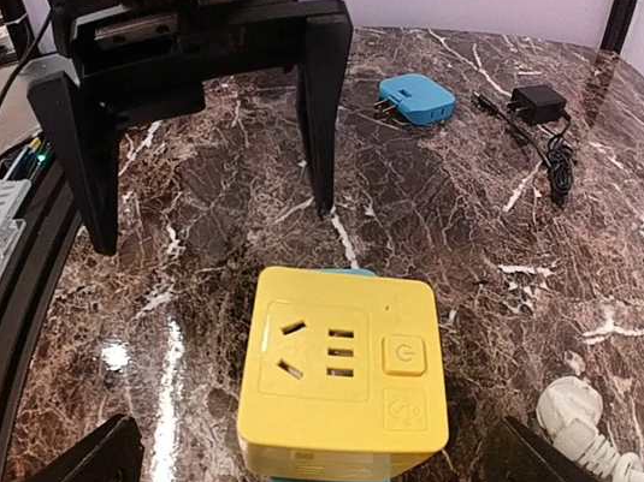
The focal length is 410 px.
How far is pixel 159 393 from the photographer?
199mm

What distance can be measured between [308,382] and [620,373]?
0.679 ft

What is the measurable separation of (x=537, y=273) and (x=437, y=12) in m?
0.477

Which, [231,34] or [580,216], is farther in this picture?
[580,216]

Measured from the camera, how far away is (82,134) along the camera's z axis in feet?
0.474

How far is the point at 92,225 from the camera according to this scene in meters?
0.147

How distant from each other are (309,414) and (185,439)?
115 mm

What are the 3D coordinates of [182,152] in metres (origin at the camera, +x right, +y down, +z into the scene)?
(-0.119, -0.076, 0.334)

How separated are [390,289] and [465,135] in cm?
26.1

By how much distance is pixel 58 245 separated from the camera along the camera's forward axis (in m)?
0.269

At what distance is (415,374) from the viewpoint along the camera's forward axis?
0.372 feet

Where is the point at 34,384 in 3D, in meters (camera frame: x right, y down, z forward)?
(-0.173, 0.087, 0.197)

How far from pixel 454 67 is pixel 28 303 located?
0.479m

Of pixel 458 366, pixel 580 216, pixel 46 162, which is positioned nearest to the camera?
pixel 458 366

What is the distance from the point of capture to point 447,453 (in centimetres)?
17.8

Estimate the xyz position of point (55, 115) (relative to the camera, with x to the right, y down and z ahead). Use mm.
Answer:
(-105, -49, 135)

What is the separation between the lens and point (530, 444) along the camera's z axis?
0.076 metres

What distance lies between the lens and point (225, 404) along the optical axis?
19.7 cm

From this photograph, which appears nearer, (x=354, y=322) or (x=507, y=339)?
(x=354, y=322)

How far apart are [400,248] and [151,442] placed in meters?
0.188

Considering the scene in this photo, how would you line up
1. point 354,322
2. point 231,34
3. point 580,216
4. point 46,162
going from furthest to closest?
point 46,162
point 580,216
point 231,34
point 354,322

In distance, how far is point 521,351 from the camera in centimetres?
21.2

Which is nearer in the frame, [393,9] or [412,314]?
[412,314]
